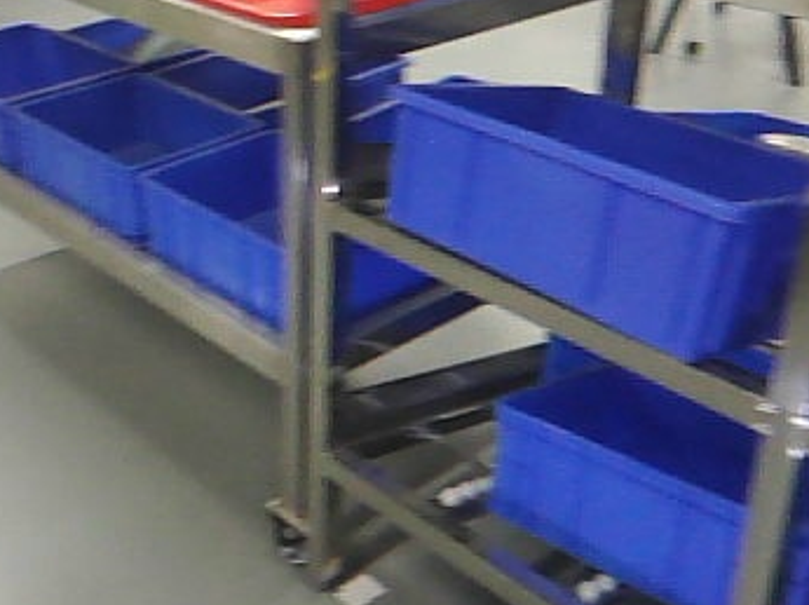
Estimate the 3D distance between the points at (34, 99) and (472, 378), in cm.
101.2
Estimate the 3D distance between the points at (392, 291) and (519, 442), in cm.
44.5
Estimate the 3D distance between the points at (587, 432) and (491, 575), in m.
0.388
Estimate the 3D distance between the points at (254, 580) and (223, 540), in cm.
14.0
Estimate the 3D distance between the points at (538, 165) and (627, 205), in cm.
11.2
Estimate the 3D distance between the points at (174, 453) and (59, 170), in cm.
56.1
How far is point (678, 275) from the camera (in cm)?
114.2
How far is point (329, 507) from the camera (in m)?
1.995
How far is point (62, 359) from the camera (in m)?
2.371
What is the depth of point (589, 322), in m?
1.210
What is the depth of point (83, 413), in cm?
231.7
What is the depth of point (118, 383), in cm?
234.9
